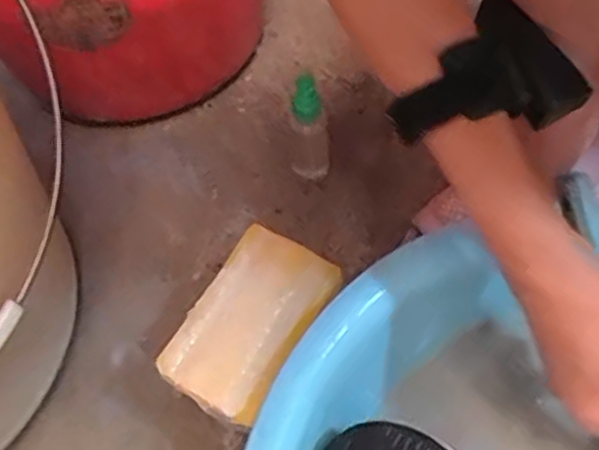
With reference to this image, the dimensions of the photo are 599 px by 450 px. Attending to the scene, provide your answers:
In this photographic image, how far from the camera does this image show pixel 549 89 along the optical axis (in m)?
0.333

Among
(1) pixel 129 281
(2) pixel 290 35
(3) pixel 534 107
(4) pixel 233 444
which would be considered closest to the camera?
(3) pixel 534 107

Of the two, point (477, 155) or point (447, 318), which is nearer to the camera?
point (477, 155)

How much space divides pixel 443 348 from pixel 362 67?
0.303m

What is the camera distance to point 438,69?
0.999 feet

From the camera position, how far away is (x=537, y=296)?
317mm

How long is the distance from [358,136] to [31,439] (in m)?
0.342

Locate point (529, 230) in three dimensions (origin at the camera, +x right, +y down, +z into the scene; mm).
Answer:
(104, 2, 308)

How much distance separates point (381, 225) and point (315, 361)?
203 millimetres

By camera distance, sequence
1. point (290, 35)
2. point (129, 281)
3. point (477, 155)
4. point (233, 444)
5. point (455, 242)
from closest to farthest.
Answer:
point (477, 155), point (455, 242), point (233, 444), point (129, 281), point (290, 35)

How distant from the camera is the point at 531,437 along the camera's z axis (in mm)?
417

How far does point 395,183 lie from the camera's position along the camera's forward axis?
1.916 ft

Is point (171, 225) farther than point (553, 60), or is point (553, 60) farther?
point (171, 225)

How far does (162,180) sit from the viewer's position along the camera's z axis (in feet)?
1.958

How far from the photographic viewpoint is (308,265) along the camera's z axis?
1.404ft

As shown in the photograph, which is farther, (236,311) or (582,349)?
(236,311)

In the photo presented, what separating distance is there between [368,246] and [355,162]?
79mm

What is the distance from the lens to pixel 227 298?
16.59 inches

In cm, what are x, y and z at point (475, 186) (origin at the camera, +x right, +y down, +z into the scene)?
(8.0, -1.8, 30.7)

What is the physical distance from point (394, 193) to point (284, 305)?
19.8 cm

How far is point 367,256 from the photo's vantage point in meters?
0.557

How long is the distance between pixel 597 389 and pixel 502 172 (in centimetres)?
10.6

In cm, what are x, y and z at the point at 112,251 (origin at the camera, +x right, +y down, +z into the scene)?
(-14.7, 1.8, 55.5)
